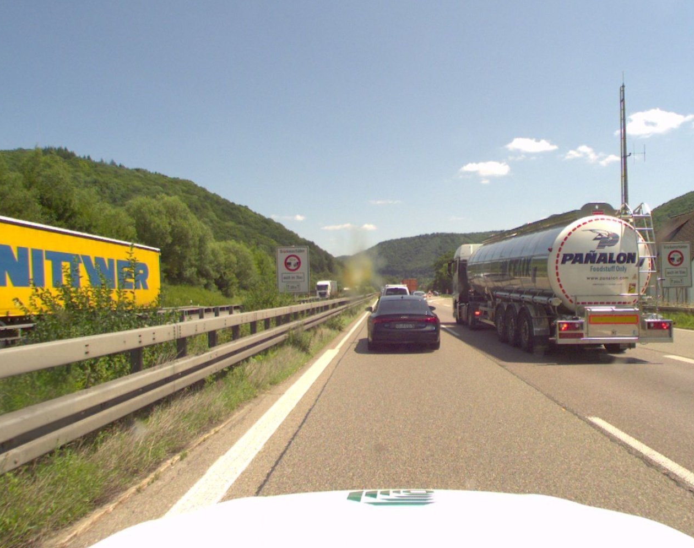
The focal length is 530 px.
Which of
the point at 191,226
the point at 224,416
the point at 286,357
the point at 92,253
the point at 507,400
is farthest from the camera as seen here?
the point at 191,226

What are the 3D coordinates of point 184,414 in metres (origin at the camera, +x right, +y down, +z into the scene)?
(-1.68, 1.46, 5.70)

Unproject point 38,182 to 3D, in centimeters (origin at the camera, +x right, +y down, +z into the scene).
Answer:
(-2490, -731, 4554)

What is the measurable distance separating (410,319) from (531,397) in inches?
216

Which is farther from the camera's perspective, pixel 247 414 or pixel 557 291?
pixel 557 291

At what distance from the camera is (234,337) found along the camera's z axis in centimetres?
1010

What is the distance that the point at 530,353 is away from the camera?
40.4 feet

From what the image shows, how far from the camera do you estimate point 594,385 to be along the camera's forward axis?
26.5 feet

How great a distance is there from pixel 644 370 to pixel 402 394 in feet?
16.3

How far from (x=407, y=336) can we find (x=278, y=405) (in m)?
5.75

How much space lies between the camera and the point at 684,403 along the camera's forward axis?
6.63m

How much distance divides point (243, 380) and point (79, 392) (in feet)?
11.4

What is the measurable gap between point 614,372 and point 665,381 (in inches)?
50.8

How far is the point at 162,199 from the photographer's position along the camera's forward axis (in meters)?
67.8

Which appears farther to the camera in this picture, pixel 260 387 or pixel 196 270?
pixel 196 270

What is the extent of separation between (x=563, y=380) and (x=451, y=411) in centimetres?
301

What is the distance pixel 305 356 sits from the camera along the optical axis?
11.9 metres

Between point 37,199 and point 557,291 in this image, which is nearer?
point 557,291

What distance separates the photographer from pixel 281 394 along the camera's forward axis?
8045 millimetres

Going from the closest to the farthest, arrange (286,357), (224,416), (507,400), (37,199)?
(224,416) < (507,400) < (286,357) < (37,199)

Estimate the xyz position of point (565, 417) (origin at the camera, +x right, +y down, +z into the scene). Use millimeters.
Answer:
(2611, 1682, 6138)

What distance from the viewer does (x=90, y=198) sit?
187 ft

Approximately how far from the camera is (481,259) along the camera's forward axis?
19.2 meters
